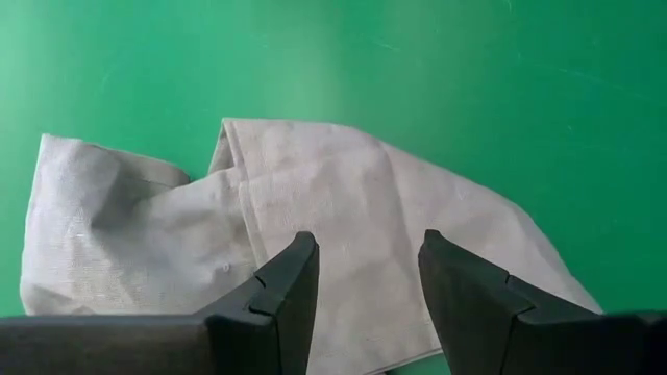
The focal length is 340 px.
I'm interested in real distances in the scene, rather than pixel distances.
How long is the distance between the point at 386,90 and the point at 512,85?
82 mm

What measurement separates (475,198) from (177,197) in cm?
16.5

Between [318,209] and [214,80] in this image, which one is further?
[214,80]

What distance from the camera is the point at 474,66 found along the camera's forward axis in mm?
225

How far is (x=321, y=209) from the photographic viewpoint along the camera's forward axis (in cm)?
18.4

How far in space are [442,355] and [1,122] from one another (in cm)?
33.8

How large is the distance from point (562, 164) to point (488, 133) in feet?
0.15

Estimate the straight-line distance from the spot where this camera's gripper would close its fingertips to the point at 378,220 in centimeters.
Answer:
7.6

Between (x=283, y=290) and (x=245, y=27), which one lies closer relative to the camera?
(x=283, y=290)

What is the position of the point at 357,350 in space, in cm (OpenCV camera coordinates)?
(1.2, 8.5, 18.1)

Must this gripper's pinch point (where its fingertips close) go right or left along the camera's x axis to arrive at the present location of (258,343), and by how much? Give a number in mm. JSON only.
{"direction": "left", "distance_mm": 22}

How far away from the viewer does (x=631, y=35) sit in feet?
0.73

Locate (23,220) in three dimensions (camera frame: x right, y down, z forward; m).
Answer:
(-0.205, 0.019, 0.219)

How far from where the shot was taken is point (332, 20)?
24.7 centimetres

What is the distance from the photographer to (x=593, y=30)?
22.6 centimetres

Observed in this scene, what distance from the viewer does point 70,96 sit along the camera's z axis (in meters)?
0.25

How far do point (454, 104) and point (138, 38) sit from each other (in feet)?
0.79

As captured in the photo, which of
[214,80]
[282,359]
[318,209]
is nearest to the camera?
[282,359]

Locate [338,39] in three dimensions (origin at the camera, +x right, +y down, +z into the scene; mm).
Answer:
(1, -110, 242)

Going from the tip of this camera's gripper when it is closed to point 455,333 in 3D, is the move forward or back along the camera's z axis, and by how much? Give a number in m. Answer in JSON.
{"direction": "back", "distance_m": 0.030}

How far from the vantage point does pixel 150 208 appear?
182mm

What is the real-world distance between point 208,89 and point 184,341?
9.19 inches

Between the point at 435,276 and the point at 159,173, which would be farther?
the point at 159,173

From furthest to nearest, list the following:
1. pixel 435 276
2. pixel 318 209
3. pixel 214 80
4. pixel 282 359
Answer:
pixel 214 80 → pixel 318 209 → pixel 435 276 → pixel 282 359

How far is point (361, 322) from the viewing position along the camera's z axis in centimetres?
18.2

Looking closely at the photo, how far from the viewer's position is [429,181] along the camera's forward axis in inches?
7.40

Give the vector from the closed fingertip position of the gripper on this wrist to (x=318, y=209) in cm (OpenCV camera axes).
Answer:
(-2.0, -0.9, 7.4)
